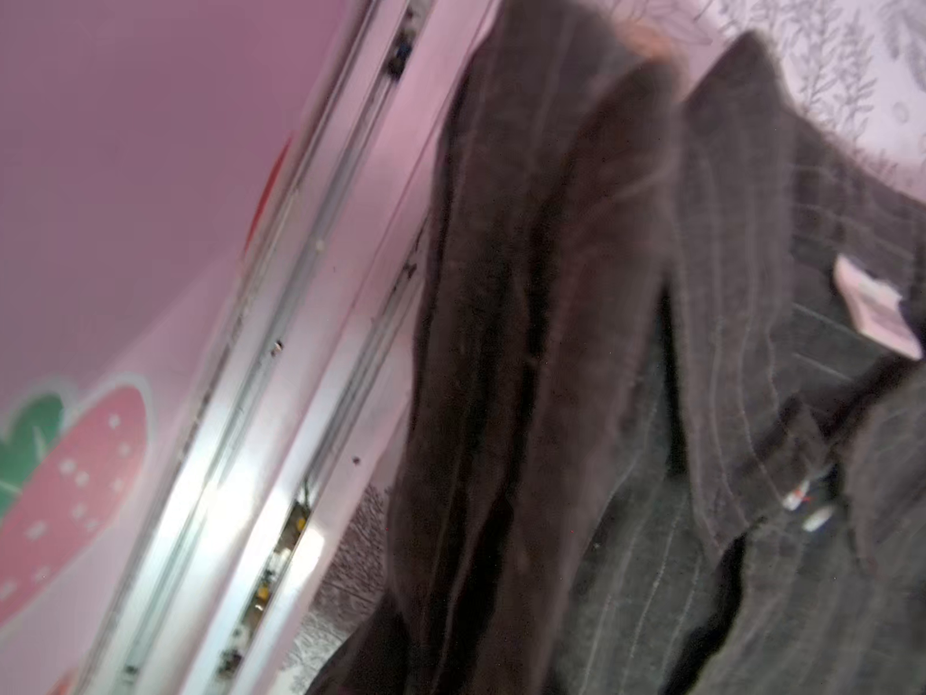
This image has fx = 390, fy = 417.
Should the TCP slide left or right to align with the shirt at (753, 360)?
I'd say right.
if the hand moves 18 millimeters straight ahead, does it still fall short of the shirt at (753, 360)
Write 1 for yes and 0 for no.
1
